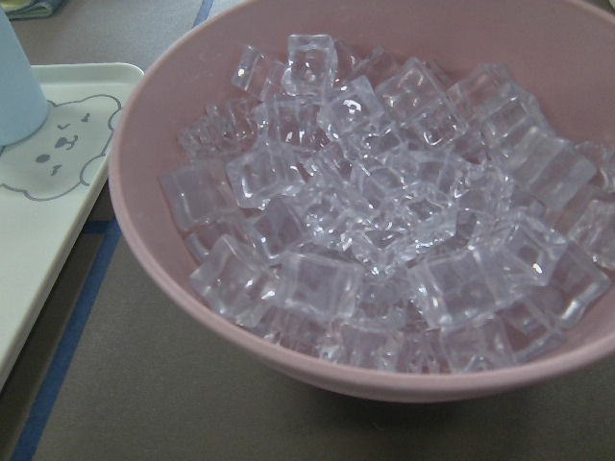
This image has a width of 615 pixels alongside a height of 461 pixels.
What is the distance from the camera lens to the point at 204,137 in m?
0.20

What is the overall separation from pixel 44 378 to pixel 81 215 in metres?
0.09

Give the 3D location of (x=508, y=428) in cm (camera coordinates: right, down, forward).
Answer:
(8.1, 7.9, 18.0)

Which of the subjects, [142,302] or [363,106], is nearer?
[363,106]

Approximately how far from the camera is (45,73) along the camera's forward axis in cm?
35.2

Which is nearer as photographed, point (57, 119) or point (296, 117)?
point (296, 117)

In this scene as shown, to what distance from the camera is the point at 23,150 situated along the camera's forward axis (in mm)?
306

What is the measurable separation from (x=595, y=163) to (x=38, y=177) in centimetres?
31.0

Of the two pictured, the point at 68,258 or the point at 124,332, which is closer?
the point at 124,332

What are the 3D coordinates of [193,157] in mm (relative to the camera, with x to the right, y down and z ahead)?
(-50, -33, 194)

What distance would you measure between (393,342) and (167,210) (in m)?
0.10

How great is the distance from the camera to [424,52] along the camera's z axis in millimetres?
228

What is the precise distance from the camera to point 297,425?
0.19 meters

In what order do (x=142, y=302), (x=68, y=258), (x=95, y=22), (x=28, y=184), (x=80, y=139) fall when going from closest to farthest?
(x=142, y=302)
(x=68, y=258)
(x=28, y=184)
(x=80, y=139)
(x=95, y=22)

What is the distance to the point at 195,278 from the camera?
15.6cm

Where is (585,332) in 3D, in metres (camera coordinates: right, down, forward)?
(0.089, 0.032, 0.143)

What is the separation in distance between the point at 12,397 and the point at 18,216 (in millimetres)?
114

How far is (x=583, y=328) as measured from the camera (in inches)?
5.75

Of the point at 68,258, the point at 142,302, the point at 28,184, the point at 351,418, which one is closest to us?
the point at 351,418

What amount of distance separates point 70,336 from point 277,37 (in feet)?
0.59

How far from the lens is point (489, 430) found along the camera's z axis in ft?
0.59

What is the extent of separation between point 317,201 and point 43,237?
0.572ft

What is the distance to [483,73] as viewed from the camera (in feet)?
0.68
